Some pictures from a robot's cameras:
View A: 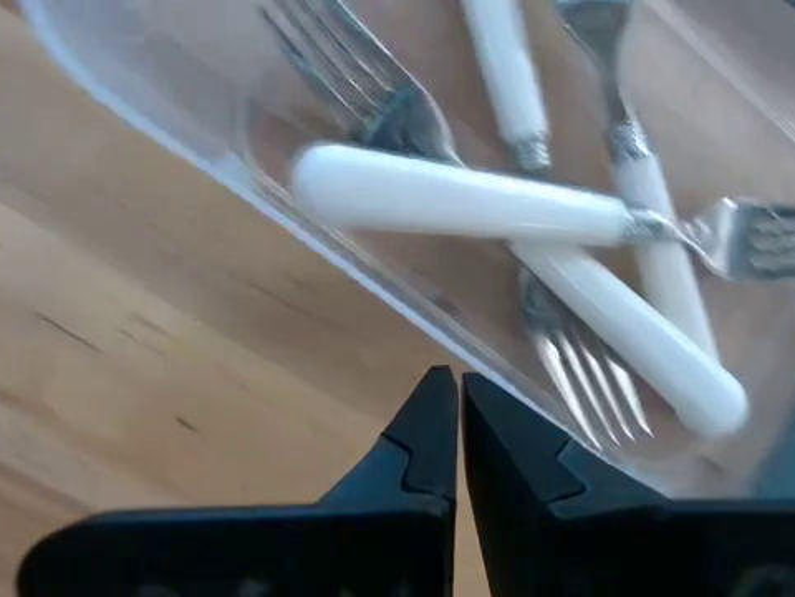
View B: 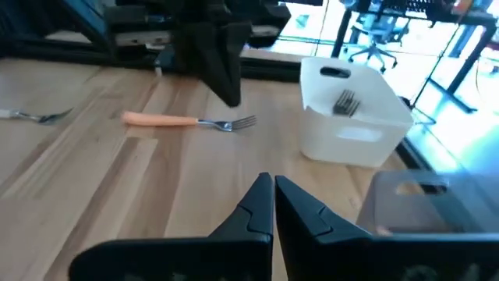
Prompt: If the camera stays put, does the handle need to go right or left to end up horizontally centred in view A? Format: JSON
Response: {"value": "left"}

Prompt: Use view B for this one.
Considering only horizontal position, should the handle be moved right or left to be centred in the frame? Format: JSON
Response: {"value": "right"}

